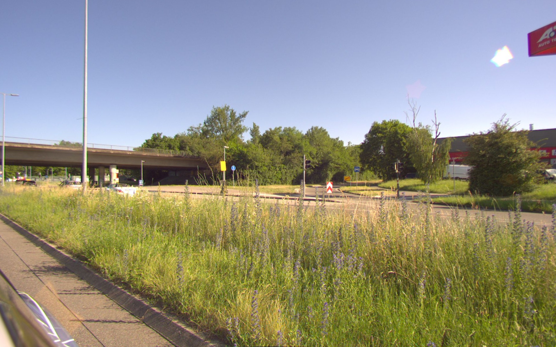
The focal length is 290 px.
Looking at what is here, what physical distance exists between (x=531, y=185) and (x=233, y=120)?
48.8m

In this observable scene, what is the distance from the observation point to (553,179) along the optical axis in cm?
2392

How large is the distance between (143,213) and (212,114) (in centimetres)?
5604

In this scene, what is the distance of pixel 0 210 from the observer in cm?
1235

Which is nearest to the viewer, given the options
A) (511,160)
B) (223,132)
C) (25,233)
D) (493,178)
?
(25,233)

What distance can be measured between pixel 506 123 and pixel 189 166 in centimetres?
5518

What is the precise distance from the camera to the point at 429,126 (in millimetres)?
34698

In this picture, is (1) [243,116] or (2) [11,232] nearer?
(2) [11,232]

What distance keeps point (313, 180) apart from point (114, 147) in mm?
44504

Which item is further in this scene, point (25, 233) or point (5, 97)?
point (5, 97)

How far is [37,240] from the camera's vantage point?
262 inches

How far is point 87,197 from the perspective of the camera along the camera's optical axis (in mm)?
11138

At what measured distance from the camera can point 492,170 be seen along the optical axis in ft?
77.2

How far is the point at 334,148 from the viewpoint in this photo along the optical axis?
79115mm

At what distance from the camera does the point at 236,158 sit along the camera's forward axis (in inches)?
2368

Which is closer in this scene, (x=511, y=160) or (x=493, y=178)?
(x=511, y=160)

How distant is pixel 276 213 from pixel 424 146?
112ft

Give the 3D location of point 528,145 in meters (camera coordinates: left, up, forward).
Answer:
(-19.97, 2.04, 22.68)

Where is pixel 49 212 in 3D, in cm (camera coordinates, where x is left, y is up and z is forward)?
(754, -132, 969)

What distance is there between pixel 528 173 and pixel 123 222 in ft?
90.9

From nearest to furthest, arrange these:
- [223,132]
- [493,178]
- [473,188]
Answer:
1. [493,178]
2. [473,188]
3. [223,132]

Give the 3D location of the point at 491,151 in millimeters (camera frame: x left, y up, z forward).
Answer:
(-17254, 1590, 22852)

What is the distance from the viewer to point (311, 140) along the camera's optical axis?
72.7m
